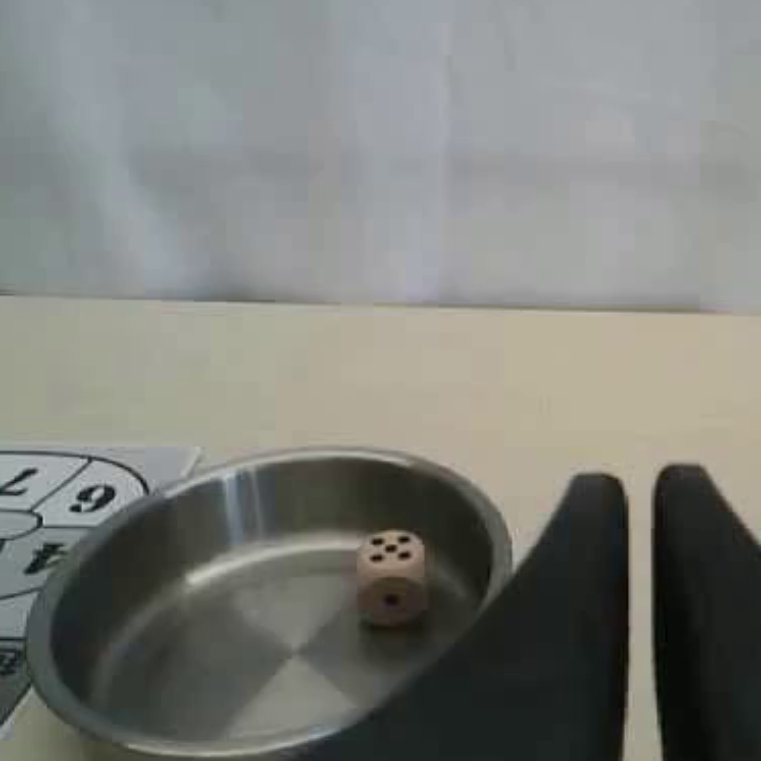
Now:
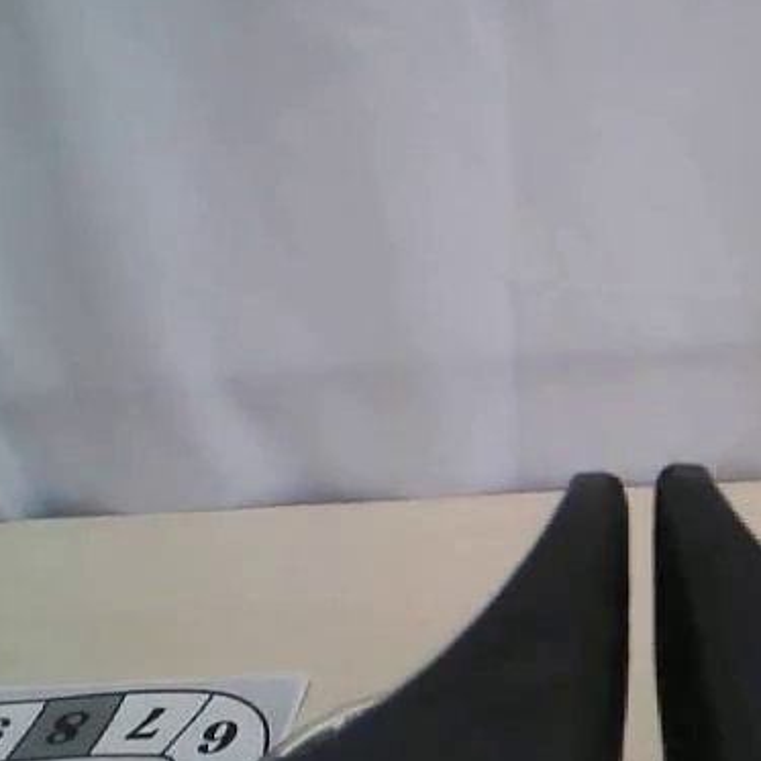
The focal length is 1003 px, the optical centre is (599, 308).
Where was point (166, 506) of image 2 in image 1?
[61, 293]
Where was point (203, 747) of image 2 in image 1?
[75, 507]
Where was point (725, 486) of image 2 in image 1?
[657, 316]
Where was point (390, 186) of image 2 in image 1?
out of view
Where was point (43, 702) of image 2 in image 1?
out of view
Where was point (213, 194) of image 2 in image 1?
out of view
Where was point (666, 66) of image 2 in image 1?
out of view
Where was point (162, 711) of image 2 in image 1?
[33, 471]
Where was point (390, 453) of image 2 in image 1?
[308, 254]
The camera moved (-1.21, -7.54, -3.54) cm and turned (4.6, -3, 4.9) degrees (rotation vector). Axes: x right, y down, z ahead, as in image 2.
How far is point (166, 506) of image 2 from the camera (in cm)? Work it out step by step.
Match in image 1: (61, 293)
Lens distortion: small
Corrected for the turn = (61, 293) rotated by (-4.6, 3, -4.9) degrees = (129, 416)
Parallax in y = 416 − 506 = -90 px
Pixels from centre = 416 − 308 = 108 px
Depth = (focal length × move down − pixels from centre × move ahead) ÷ parallax = (1003 × (-7.54) − 108 × (-3.54)) ÷ (-90) = (-7562.62 − (-382.32)) ÷ (-90) = -7180.3 ÷ (-90) = 79.8 cm
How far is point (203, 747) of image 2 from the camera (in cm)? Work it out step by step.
Match in image 1: (75, 507)
Lens distortion: small
Corrected for the turn = (75, 507) rotated by (-4.6, 3, -4.9) degrees = (152, 628)
Parallax in y = 628 − 747 = -119 px
Pixels from centre = 628 − 308 = 320 px
Depth = (focal length × move down − pixels from centre × move ahead) ÷ parallax = (1003 × (-7.54) − 320 × (-3.54)) ÷ (-119) = (-7562.62 − (-1132.8)) ÷ (-119) = -6429.82 ÷ (-119) = 54.0 cm
